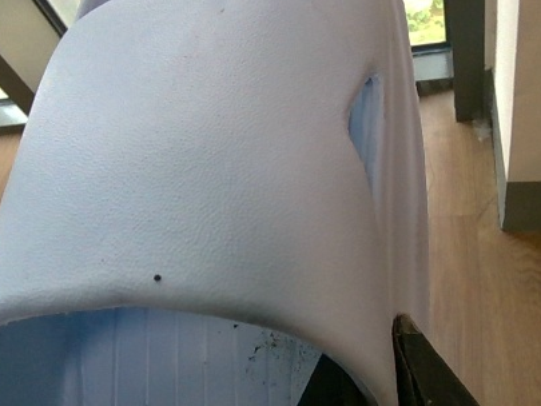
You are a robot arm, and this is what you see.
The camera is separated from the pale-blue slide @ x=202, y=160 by 0.075 meters.
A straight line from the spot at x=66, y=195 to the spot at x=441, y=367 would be 0.061 meters long.
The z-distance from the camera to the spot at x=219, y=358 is 0.124 meters.
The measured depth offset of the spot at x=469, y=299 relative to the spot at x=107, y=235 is 0.597 meters.
